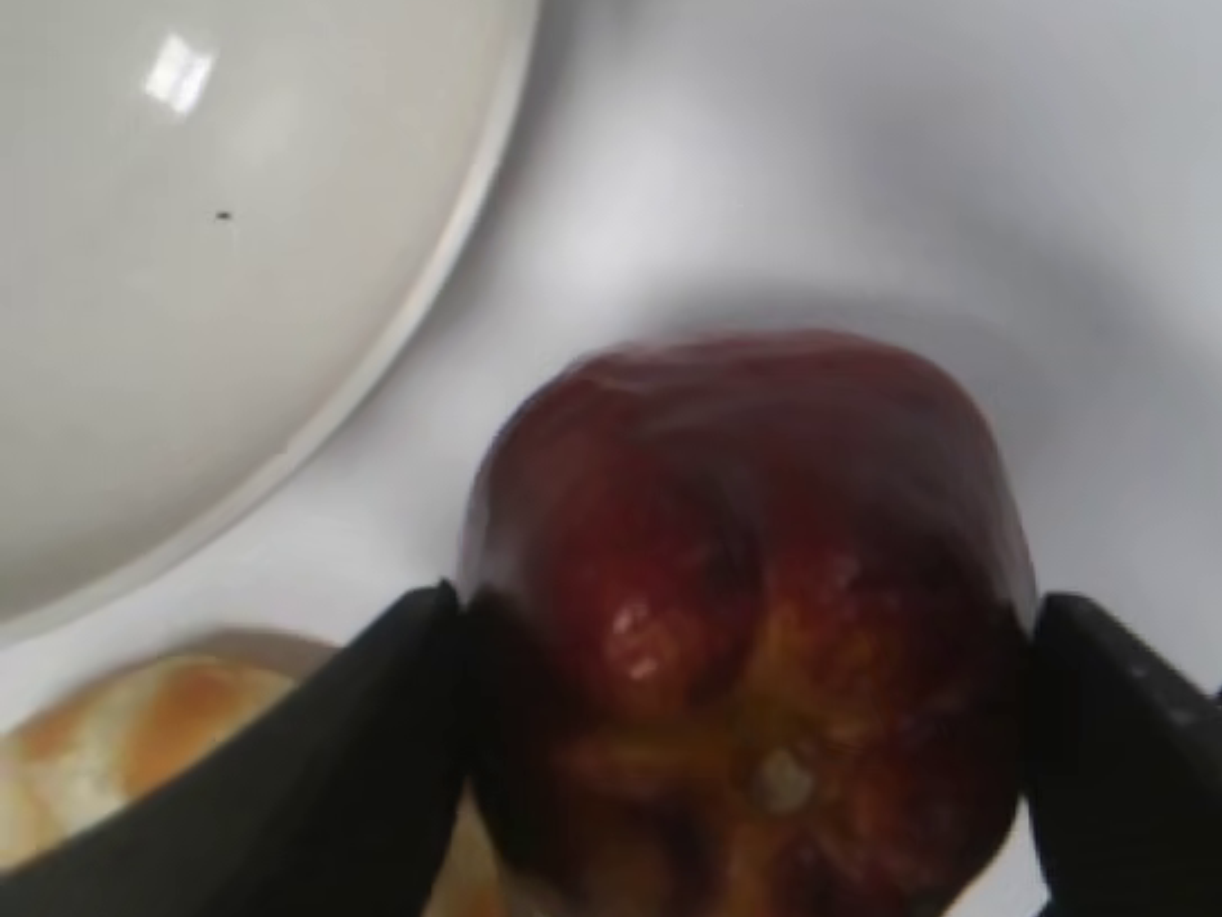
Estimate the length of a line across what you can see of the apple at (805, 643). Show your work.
Actual size ≈ 5.4 cm
Opposite edges: (468, 643), (1027, 643)
Apparent size = 1027 − 468 = 559 px
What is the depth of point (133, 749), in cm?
15.5
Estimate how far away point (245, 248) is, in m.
0.154
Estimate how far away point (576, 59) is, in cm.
15.4
